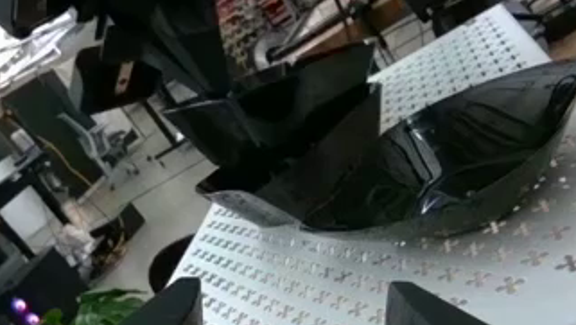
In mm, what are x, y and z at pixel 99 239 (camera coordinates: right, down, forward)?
(-1337, 547, 3998)

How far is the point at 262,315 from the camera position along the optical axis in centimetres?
27.2

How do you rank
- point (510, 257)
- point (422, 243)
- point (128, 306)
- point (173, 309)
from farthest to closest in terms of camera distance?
point (128, 306) > point (422, 243) > point (510, 257) > point (173, 309)

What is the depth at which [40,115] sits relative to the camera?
4148mm

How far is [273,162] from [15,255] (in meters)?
3.485

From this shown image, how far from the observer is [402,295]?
0.099 m

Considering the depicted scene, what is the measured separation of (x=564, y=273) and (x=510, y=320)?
2.2 cm

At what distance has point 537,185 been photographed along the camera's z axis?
8.93 inches

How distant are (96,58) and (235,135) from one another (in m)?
0.144

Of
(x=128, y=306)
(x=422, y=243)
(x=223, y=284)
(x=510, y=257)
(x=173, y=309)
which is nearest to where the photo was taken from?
(x=173, y=309)

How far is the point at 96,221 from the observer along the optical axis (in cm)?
417.1

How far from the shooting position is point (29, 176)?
150.03 inches

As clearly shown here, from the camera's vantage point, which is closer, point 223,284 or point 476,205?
point 476,205

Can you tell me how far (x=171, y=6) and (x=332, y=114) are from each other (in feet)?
0.370

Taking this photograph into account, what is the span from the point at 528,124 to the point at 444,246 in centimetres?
5.6

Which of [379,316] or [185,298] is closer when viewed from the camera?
[185,298]

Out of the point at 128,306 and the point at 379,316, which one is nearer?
the point at 379,316

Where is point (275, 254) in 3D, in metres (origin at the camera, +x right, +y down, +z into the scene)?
(-0.008, 0.051, 0.320)

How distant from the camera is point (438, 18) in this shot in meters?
0.713

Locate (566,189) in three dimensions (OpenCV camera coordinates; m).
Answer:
(0.100, 0.010, 0.216)

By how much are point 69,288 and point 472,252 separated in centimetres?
352.5

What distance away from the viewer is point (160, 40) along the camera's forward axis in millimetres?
334

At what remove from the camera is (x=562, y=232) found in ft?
0.648
